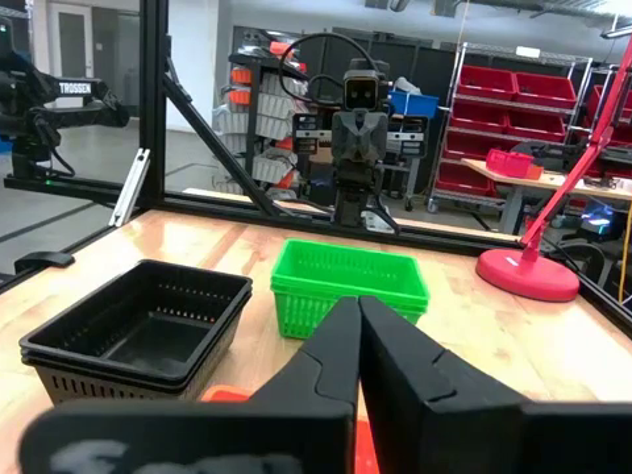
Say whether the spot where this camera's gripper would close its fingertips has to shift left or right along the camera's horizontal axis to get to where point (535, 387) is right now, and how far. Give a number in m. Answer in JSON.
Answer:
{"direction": "right", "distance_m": 0.195}

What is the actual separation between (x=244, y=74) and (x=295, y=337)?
236.3cm

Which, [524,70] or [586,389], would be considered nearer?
[586,389]

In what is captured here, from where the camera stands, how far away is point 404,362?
0.070 m

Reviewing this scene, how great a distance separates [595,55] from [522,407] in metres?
4.970

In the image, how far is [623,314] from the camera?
0.544 meters

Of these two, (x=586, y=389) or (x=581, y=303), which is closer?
(x=586, y=389)

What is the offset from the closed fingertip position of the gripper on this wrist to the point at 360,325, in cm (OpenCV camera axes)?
(-0.1, -0.1, -2.1)

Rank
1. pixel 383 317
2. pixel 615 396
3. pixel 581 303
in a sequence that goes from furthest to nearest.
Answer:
pixel 581 303 > pixel 615 396 > pixel 383 317

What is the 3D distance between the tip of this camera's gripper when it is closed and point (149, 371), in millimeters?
198

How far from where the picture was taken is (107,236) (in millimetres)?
615

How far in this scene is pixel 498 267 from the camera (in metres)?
0.627

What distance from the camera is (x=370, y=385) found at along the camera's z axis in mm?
88

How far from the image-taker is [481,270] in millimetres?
650

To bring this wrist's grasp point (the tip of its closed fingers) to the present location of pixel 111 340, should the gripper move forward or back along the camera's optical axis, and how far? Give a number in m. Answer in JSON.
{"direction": "forward", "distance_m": 0.239}

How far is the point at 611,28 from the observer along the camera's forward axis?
3.920 m

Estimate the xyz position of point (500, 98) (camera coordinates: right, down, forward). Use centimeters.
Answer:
(155.1, -116.3, 360.6)

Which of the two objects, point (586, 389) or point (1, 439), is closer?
point (1, 439)

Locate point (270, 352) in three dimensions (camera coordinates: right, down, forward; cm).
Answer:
(-4.2, 10.7, 39.9)

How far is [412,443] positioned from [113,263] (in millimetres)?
540

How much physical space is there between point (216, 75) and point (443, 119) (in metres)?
2.346

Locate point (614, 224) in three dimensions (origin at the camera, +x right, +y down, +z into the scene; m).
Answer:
(2.412, -0.100, 3.467)

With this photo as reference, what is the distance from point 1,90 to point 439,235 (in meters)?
0.776

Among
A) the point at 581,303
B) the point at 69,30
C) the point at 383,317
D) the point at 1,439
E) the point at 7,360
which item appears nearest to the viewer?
the point at 383,317

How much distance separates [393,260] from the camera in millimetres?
492

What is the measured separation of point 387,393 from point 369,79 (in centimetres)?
54.8

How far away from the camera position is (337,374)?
6.6cm
